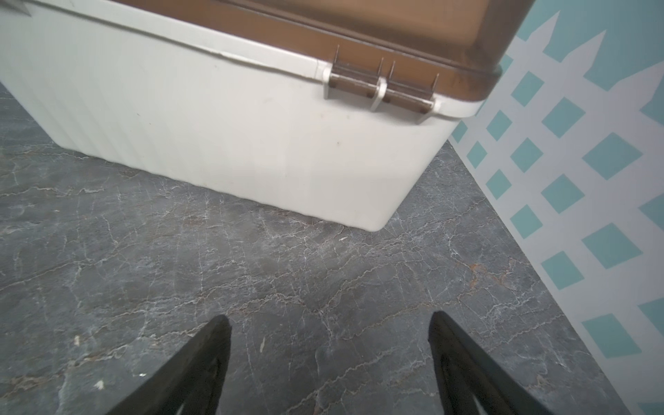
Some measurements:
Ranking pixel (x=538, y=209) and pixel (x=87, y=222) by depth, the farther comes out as pixel (x=538, y=209).
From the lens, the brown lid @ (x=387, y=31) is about 4.5 inches away.
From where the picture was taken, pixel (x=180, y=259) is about 7.0 inches away.
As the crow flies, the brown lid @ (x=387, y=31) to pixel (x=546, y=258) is 11.6 inches.
